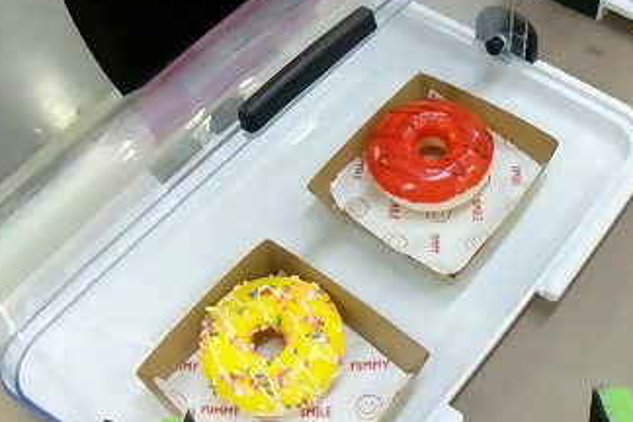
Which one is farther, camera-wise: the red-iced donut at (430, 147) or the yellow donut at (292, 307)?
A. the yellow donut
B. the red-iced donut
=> B
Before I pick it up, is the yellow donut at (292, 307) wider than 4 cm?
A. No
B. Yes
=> B
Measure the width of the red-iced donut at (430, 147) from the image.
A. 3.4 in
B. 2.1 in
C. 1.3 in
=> A
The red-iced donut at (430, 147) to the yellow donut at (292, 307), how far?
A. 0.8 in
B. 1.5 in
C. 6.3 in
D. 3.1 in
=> C
